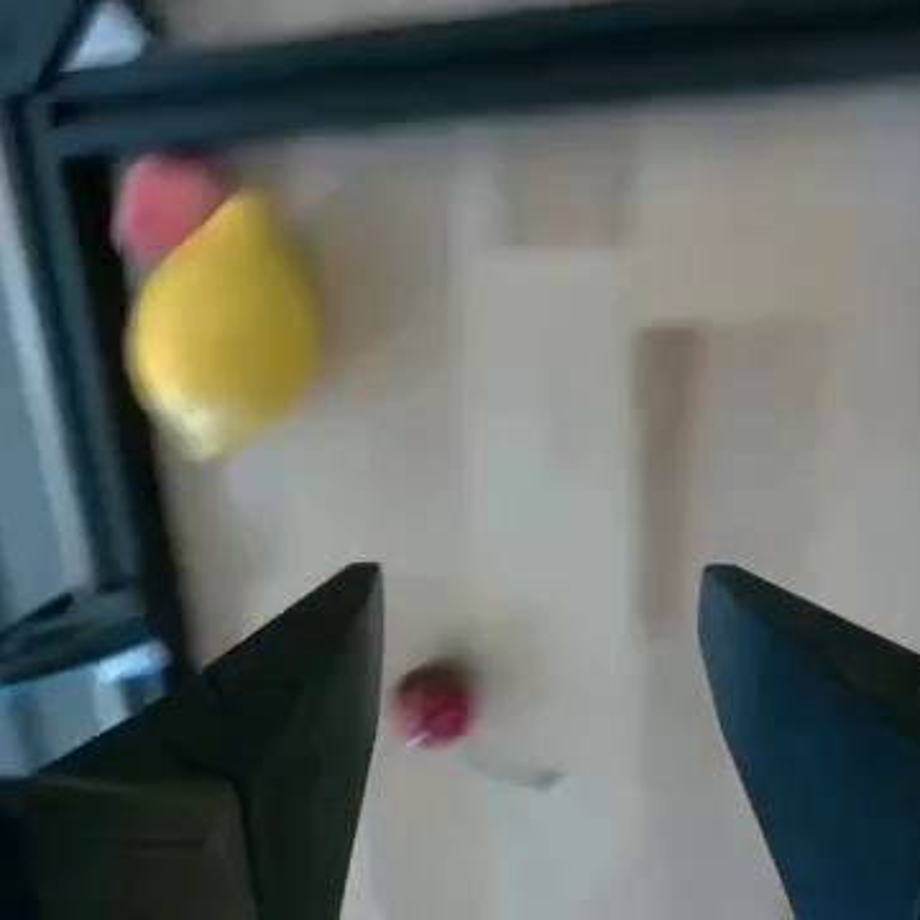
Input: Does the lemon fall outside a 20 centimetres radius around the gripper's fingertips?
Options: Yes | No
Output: No
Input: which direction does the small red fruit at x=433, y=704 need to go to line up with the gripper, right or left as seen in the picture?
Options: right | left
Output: right
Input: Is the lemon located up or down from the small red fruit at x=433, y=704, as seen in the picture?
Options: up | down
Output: up
